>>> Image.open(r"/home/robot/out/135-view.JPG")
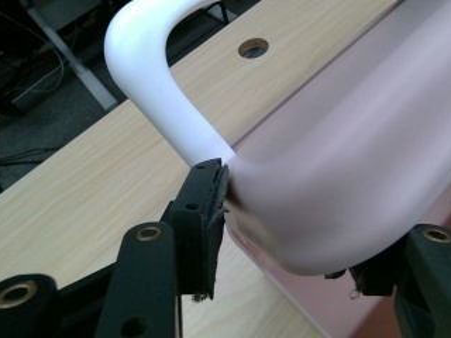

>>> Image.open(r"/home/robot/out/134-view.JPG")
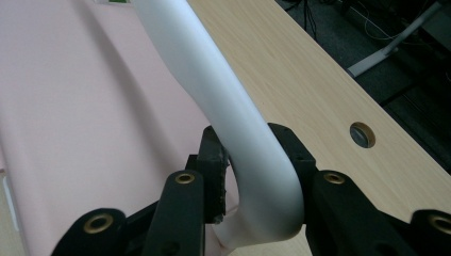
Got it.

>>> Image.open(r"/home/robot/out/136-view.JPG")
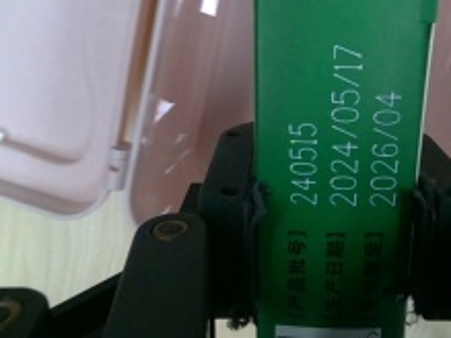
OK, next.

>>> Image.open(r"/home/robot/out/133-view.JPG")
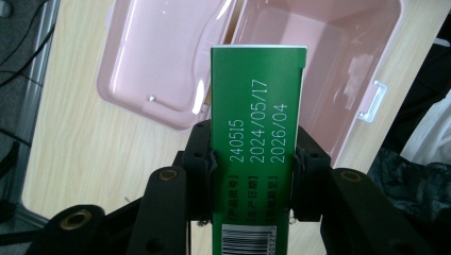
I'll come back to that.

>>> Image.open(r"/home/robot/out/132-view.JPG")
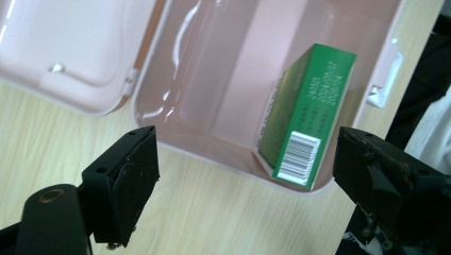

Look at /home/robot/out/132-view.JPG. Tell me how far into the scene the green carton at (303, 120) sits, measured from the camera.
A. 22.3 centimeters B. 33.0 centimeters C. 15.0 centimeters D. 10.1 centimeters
C.
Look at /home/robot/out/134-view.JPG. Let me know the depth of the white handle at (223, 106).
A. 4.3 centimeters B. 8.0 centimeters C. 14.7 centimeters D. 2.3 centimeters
B.
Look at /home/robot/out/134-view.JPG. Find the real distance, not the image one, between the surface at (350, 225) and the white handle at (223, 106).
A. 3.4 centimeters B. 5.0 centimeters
B.
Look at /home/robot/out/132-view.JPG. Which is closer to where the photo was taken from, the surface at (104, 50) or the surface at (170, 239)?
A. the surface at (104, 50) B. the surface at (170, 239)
A.
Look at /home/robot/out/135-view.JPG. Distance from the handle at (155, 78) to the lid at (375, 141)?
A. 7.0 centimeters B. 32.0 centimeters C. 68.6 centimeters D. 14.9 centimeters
A.
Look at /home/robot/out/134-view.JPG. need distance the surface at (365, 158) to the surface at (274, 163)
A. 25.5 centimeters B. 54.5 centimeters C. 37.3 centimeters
C.
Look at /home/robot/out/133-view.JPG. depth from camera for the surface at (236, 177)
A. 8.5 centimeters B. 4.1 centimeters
A.
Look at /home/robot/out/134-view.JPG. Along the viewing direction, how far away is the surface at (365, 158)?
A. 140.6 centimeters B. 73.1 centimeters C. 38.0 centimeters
C.
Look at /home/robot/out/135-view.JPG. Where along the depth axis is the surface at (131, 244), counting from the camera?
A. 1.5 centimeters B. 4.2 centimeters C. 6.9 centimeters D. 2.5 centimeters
C.
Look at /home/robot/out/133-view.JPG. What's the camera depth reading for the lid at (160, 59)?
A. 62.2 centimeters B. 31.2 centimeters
B.
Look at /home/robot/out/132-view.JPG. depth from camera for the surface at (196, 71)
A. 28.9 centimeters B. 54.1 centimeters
A.
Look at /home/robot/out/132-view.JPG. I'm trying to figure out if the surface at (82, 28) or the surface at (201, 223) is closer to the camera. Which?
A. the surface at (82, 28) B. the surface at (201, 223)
A.
